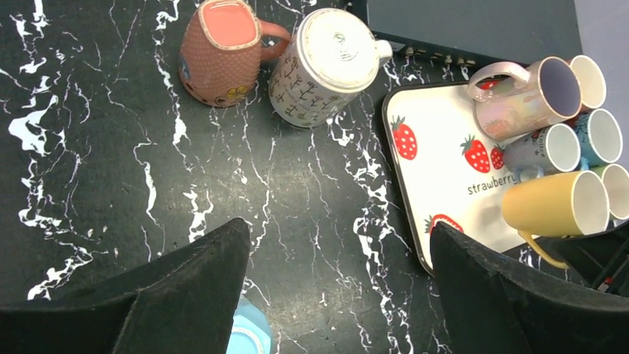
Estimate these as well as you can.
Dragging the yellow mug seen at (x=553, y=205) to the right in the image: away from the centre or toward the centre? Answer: away from the centre
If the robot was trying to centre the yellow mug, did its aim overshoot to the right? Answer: no
